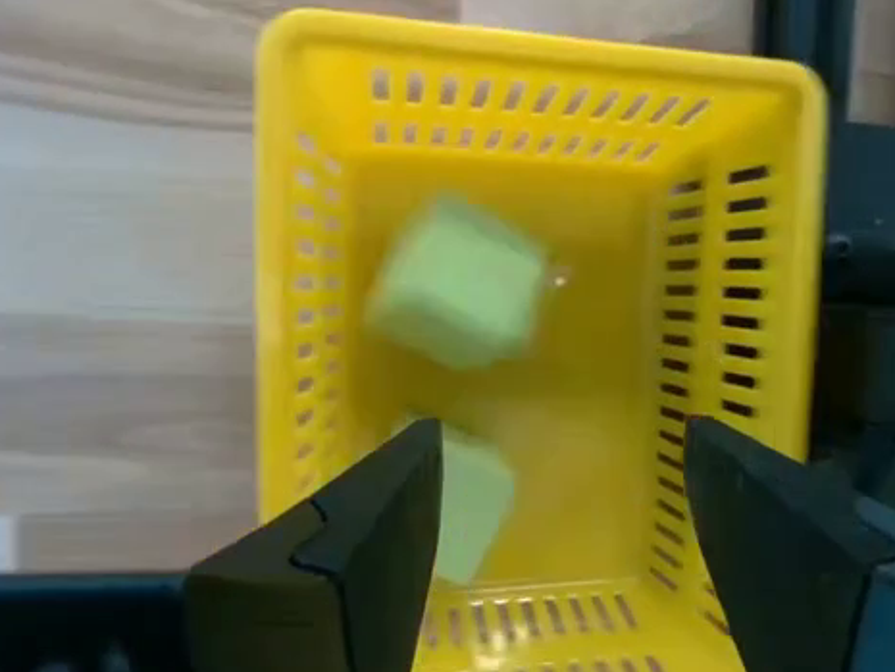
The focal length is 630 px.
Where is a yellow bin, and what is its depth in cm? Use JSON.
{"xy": [638, 151], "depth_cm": 16.7}
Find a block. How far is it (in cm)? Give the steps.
Location: (462, 278)
Edges: (392, 253), (534, 321)
Apparent span = sqrt((534 - 392)^2 + (321 - 253)^2) = 157 px
Actual span: about 3.8 cm
Depth = focal length * actual span / apparent span = 630 * 3.8 / 157 = 15.2 cm
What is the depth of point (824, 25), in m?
0.178
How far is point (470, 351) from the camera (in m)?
0.159
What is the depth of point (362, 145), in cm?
15.8
